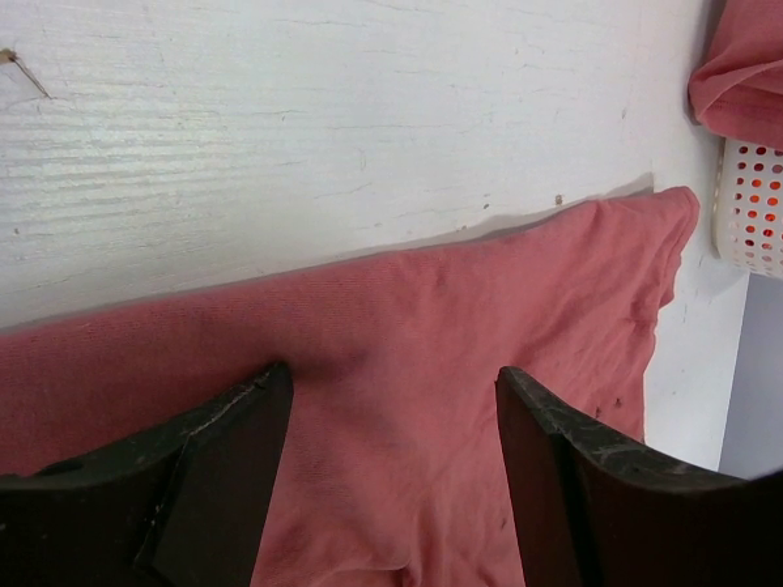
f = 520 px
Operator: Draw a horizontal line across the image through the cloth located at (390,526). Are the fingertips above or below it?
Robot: In the image, the fingertips are above the cloth located at (390,526).
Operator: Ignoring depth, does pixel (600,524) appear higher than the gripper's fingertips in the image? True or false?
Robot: False.
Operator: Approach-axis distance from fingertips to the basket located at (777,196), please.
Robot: Roughly 8.3 inches.
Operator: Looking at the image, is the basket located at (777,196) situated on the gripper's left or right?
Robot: Going by the photo, right.
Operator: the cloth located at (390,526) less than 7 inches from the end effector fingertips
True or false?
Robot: true
